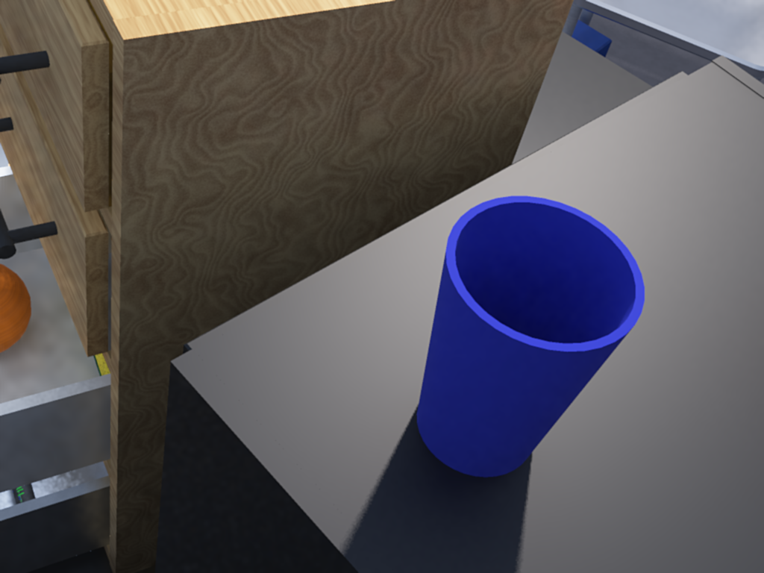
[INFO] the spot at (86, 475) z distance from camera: 84.7 centimetres
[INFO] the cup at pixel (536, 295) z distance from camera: 40.1 centimetres
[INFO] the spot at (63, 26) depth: 48.7 centimetres
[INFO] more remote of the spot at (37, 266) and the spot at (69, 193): the spot at (37, 266)
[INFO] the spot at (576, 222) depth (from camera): 37.6 centimetres
